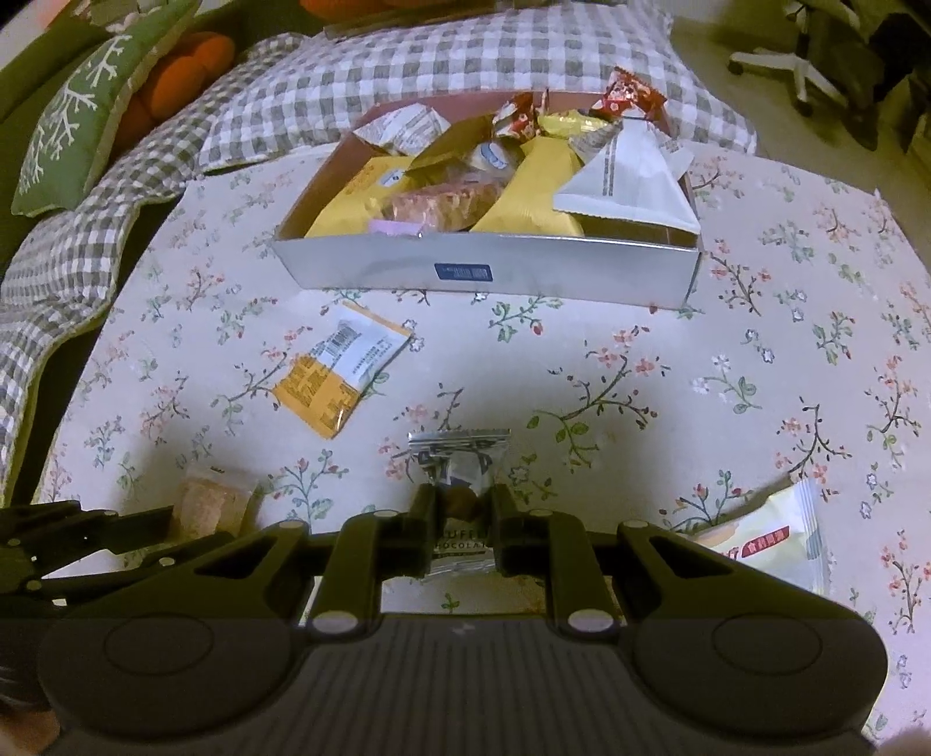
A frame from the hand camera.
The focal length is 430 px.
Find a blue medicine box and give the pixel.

I don't see a blue medicine box.

